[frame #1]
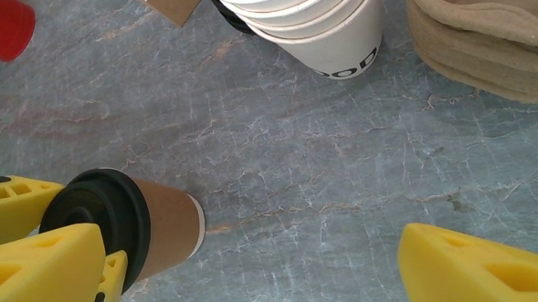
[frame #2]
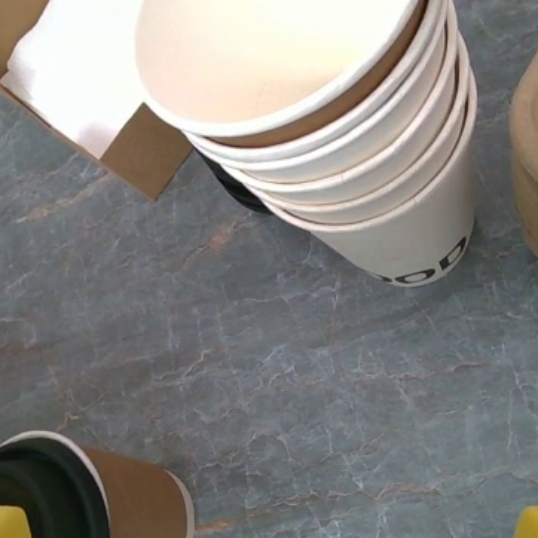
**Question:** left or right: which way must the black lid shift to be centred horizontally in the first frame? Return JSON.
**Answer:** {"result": "right"}

